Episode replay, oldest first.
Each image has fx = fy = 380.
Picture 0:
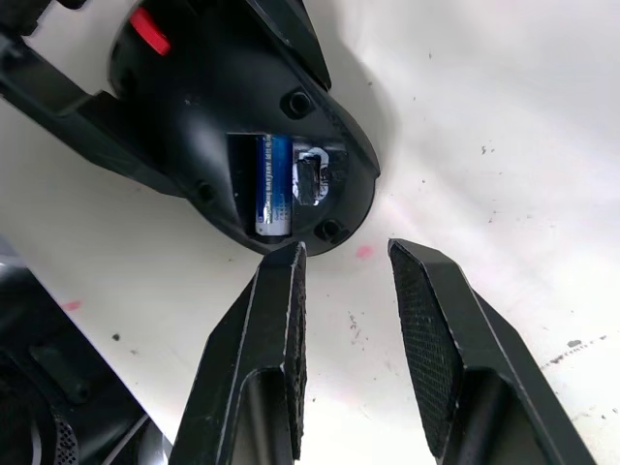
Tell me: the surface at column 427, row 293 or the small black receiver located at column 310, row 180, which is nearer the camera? The surface at column 427, row 293.
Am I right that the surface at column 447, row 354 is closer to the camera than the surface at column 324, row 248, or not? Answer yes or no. Yes.
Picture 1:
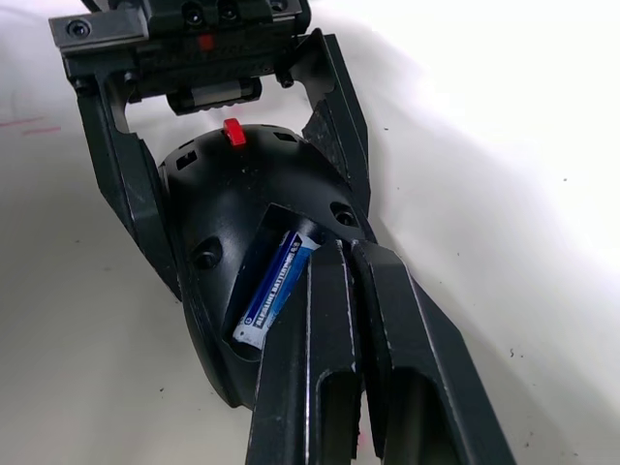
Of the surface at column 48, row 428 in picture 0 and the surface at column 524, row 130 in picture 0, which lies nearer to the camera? The surface at column 524, row 130 in picture 0.
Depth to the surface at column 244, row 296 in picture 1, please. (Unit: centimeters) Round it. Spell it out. Ten centimetres.
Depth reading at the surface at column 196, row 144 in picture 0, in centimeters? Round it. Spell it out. Thirteen centimetres.
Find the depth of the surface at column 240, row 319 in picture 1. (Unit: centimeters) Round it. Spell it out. Ten centimetres.
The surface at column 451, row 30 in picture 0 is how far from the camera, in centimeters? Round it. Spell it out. Twelve centimetres.
